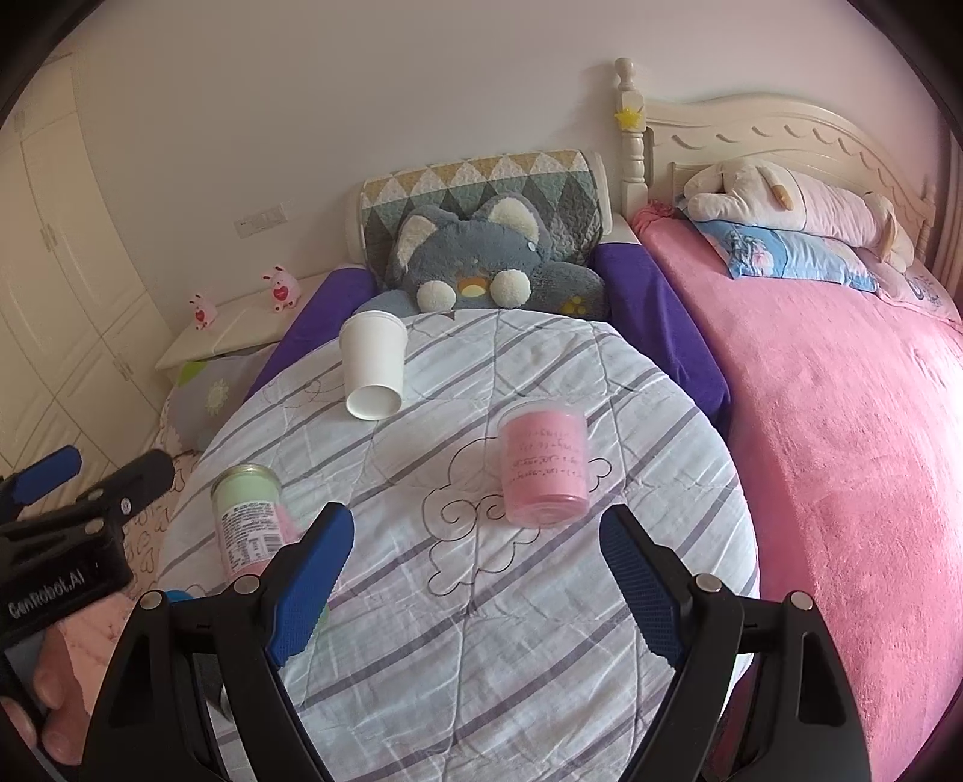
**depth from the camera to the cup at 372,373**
32.3 cm.

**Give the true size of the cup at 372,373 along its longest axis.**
11.1 cm.

